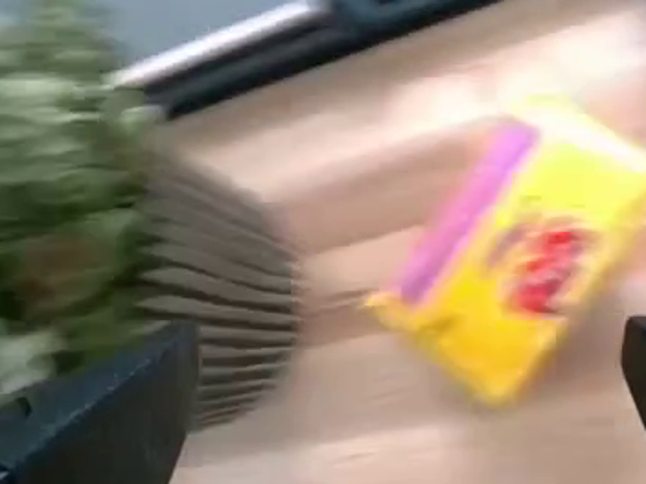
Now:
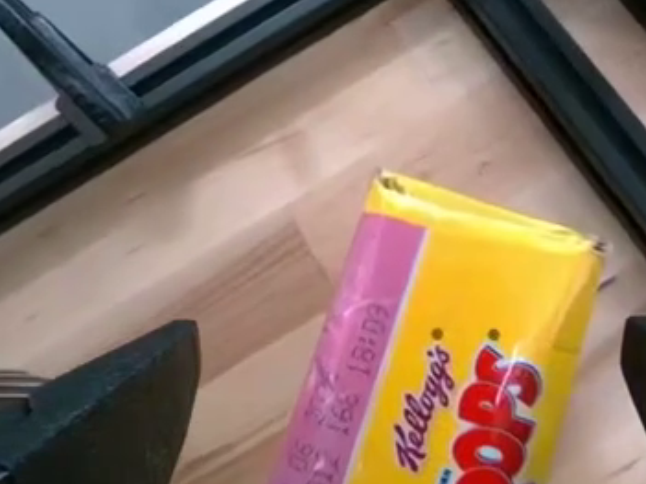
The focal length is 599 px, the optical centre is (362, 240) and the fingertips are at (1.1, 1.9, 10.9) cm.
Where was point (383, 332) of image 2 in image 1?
[496, 190]
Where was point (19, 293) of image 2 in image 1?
[251, 140]
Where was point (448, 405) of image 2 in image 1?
[525, 242]
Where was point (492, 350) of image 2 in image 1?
[570, 216]
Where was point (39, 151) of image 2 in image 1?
[293, 33]
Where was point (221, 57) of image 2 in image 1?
out of view
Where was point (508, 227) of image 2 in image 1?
[606, 148]
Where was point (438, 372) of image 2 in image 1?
[528, 221]
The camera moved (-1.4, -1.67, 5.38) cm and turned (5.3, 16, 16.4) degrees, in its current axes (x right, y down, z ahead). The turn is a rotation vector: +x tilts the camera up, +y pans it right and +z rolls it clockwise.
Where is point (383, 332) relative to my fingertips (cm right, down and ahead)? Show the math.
Match in image 1: (496, 190)
Lens distortion: small
With the camera's turn undone = (496, 190) rotated by (-5.3, -16, -16.4) degrees = (317, 234)
Parallax in y = 234 - 332 = -98 px
Pixels from centre = 234 - 240 = -6 px
Depth = (focal length * move down - pixels from centre * move ahead) / parallax = (599 * (-1.67) - (-6) * 5.38) / (-98) = (-1000.33 - (-32.28)) / (-98) = -968.05 / (-98) = 9.9 cm
Right of the camera = (x - centre x) * depth / focal length = (383 - 362) * 9.9 / 599 = 0.3 cm
Down from the camera = (y - centre y) * depth / focal length = (332 - 240) * 9.9 / 599 = 1.5 cm
From the fingertips = (right, down, depth) - fingertips = (0.3, 1.5, 9.9) - (1.1, 1.9, 10.9) = (-0.8, -0.4, -1.0) cm
Between the fingers? yes
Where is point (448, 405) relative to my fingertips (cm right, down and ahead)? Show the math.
Match in image 1: (525, 242)
Lens distortion: small
With the camera's turn undone = (525, 242) rotated by (-5.3, -16, -16.4) degrees = (358, 275)
Parallax in y = 275 - 405 = -130 px
Pixels from centre = 275 - 240 = 35 px
Depth = (focal length * move down - pixels from centre * move ahead) / parallax = (599 * (-1.67) - 35 * 5.38) / (-130) = (-1000.33 - 188.3) / (-130) = -1188.63 / (-130) = 9.1 cm
Right of the camera = (x - centre x) * depth / focal length = (448 - 362) * 9.1 / 599 = 1.3 cm
Down from the camera = (y - centre y) * depth / focal length = (405 - 240) * 9.1 / 599 = 2.5 cm
From the fingertips = (right, down, depth) - fingertips = (1.3, 2.5, 9.1) - (1.1, 1.9, 10.9) = (0.2, 0.6, -1.8) cm
Between the fingers? yes
